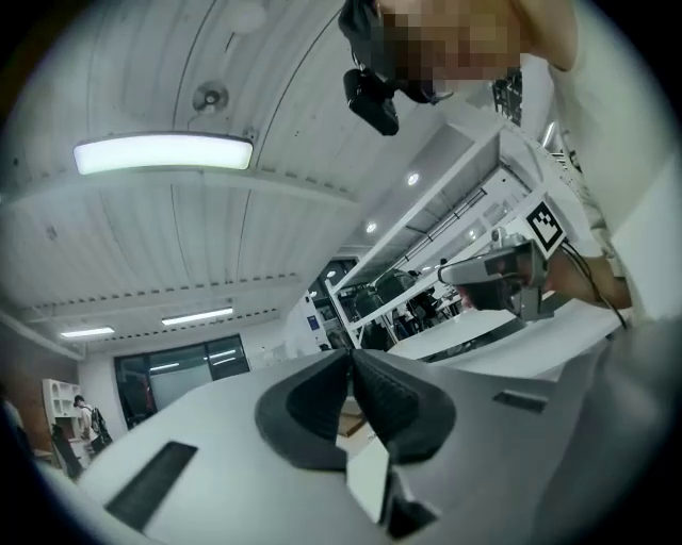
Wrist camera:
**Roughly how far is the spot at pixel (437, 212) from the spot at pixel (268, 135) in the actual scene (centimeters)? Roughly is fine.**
roughly 155 cm

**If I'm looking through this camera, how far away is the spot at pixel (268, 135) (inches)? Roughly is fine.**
roughly 40 in

